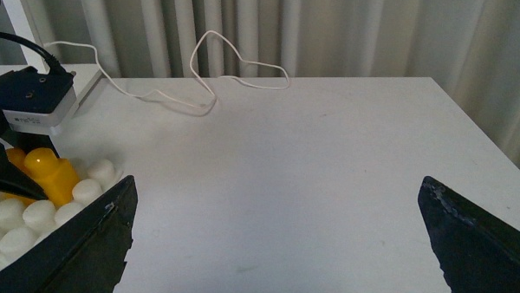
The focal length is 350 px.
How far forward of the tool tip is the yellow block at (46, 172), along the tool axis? Around 151 millimeters forward.
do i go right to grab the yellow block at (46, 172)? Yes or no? No.
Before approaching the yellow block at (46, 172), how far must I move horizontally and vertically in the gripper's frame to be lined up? Shift 178 millimeters left and 128 millimeters down.
